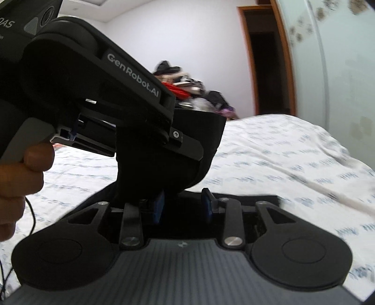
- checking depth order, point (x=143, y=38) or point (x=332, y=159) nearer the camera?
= point (x=332, y=159)
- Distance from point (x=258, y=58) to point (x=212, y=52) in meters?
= 1.01
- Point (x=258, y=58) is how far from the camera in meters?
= 2.85
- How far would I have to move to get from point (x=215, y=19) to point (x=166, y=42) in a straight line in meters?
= 0.98
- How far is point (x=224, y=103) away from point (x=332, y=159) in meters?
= 2.52
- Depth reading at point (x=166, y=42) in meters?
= 2.72
